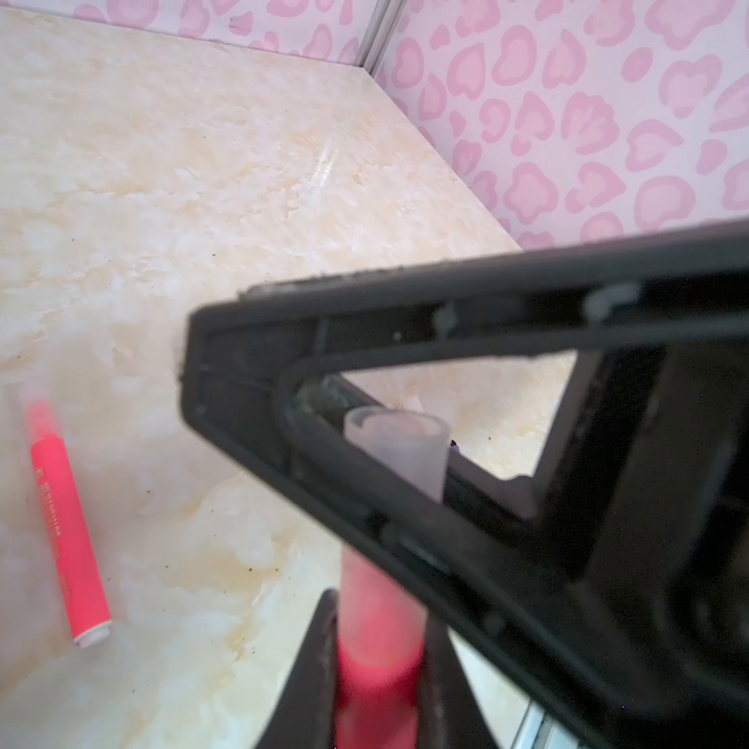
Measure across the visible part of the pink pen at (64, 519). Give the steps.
Actual size: about 13.6 cm
Edges: (32, 388), (95, 643)
Size in pixels = sqrt((95 - 32)^2 + (643 - 388)^2) = 263 px
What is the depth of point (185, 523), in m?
0.24
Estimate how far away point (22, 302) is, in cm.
26.4
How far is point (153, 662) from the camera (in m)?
0.21
